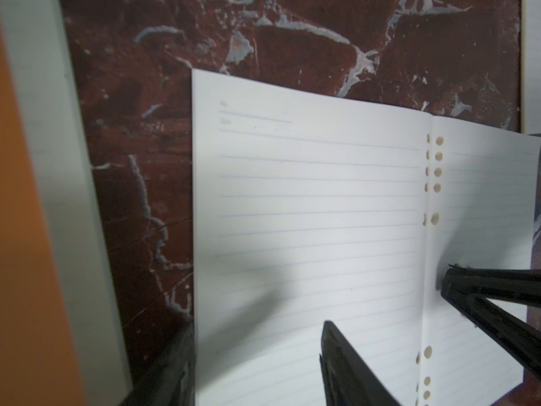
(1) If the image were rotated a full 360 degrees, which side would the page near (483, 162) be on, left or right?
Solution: Right
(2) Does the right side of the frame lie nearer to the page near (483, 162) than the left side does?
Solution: Yes
